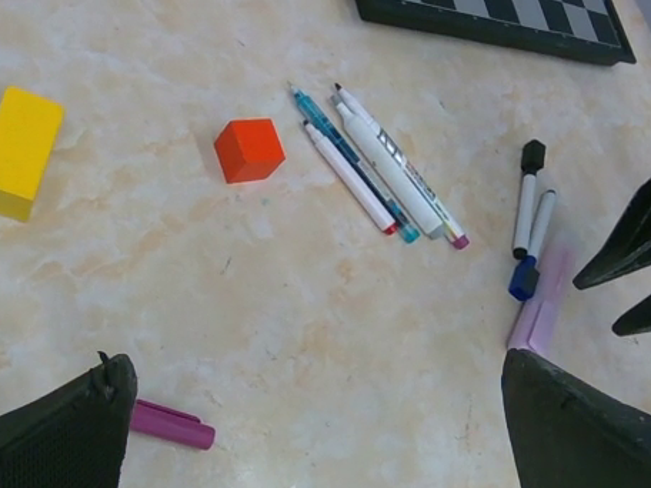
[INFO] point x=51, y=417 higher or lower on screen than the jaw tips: lower
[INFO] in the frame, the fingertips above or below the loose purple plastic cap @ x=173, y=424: above
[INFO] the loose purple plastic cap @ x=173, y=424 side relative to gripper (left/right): left
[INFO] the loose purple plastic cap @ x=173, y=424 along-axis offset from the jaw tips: 4.7 centimeters
